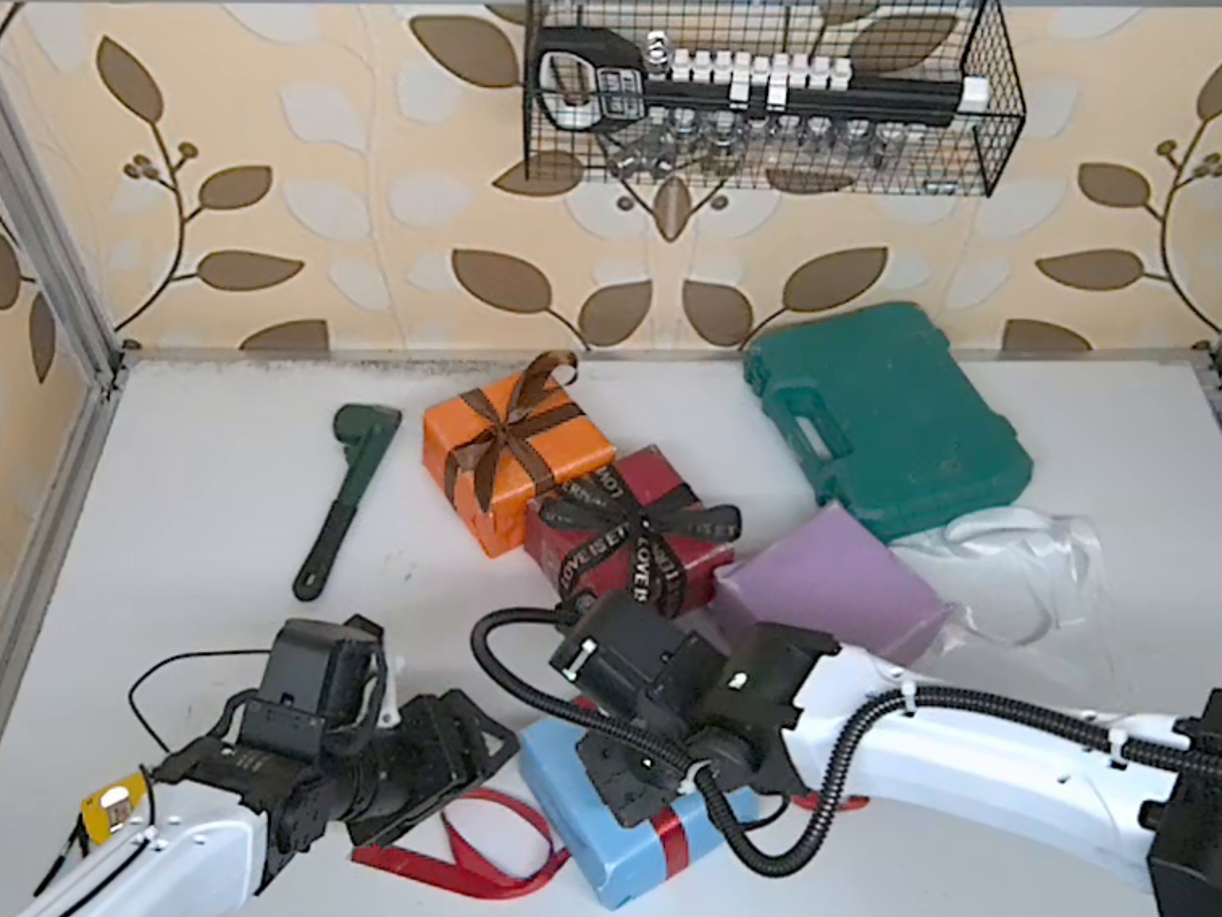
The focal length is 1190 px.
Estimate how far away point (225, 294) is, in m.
1.206
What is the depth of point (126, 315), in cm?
123.3
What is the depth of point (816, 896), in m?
0.883
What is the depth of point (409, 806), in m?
0.778
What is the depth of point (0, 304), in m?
1.092
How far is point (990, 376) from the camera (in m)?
1.218
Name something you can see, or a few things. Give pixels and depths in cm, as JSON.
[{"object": "brown ribbon bow", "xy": [535, 407], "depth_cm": 108.5}, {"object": "orange gift box", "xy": [494, 443], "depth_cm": 103.4}, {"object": "green plastic tool case", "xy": [875, 407], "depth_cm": 112.8}, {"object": "socket set rail", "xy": [585, 78], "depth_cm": 85.9}, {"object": "black printed ribbon bow", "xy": [577, 506], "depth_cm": 99.9}]
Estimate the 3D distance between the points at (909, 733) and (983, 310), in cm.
76.1
